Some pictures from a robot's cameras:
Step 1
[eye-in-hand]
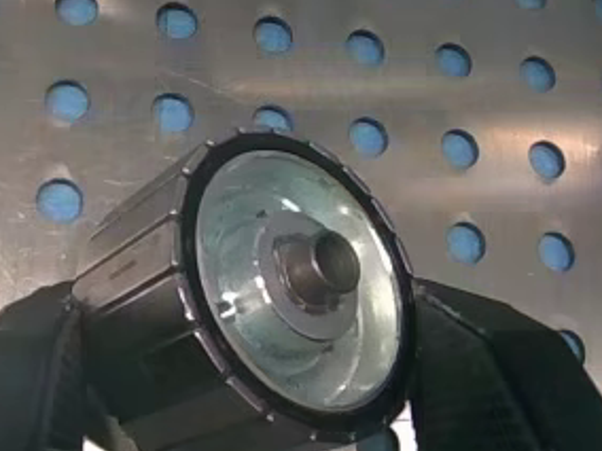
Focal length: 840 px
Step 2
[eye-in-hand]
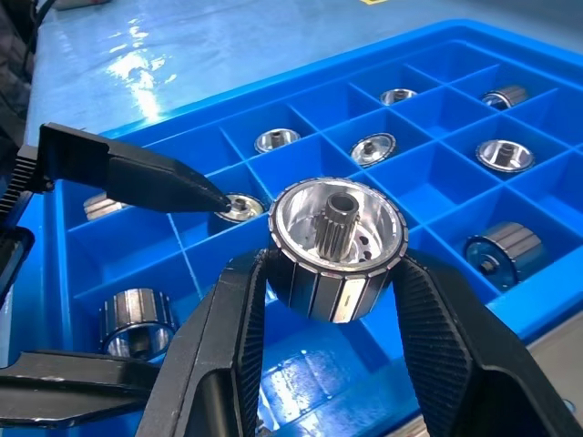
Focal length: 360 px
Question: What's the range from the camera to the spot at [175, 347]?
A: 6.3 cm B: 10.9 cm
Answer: A: 6.3 cm

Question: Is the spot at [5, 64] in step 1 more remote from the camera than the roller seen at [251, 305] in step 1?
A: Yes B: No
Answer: A: Yes

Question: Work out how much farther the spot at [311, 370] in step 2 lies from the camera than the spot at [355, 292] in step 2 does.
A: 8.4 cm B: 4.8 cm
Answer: A: 8.4 cm

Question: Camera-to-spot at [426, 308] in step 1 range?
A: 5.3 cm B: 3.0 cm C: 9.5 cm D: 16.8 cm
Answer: C: 9.5 cm

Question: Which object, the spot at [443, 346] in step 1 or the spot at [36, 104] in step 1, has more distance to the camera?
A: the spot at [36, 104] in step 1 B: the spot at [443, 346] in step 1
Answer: A: the spot at [36, 104] in step 1

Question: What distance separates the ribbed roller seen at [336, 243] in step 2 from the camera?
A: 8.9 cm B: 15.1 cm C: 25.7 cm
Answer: A: 8.9 cm

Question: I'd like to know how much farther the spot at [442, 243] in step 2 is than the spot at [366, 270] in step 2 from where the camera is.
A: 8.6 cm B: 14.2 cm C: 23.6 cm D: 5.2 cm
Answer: A: 8.6 cm

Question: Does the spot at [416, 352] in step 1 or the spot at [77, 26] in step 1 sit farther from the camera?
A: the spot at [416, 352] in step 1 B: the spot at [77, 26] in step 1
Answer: B: the spot at [77, 26] in step 1

